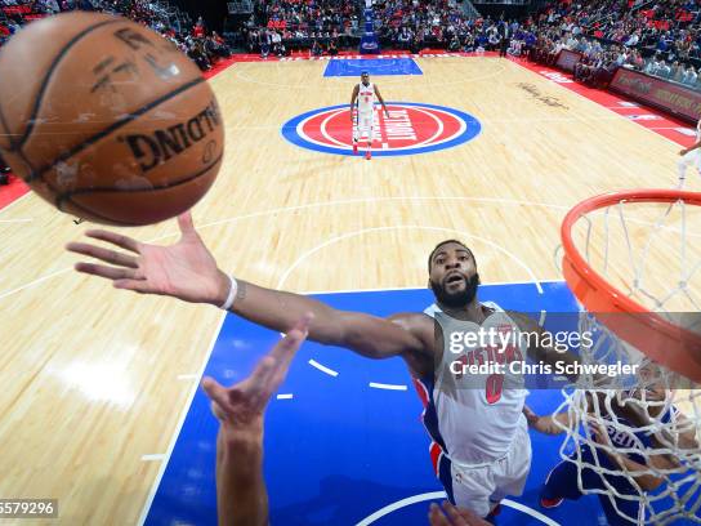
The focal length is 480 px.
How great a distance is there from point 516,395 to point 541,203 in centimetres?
463

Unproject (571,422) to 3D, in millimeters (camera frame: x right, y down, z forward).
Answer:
(1084, 780, 2305)

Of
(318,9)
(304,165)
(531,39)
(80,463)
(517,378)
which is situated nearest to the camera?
(517,378)

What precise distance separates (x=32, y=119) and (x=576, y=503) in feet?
10.3

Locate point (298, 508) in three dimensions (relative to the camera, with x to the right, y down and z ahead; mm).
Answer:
(-301, 1423, 2771)

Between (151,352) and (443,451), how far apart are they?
106 inches

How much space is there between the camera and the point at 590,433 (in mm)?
2312

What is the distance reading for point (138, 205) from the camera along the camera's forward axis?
5.01 feet

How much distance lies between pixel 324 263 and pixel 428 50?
17.0 m

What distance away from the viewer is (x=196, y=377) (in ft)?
12.1

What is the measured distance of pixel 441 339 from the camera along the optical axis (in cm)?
200

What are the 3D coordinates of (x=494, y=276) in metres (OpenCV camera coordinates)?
(1.41, 0.13, 4.62)

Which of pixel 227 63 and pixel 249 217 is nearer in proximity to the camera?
pixel 249 217

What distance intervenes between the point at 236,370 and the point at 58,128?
260 cm

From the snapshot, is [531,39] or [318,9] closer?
[531,39]

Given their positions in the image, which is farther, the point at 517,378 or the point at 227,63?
the point at 227,63

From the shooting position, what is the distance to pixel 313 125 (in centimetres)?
971

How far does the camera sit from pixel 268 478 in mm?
2937

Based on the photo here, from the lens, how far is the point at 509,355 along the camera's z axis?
6.81 feet

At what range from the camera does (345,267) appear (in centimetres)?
492

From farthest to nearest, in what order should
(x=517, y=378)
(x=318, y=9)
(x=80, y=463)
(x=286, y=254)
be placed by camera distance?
(x=318, y=9)
(x=286, y=254)
(x=80, y=463)
(x=517, y=378)

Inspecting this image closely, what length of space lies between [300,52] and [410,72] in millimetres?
6580

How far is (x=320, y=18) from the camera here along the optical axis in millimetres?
19855
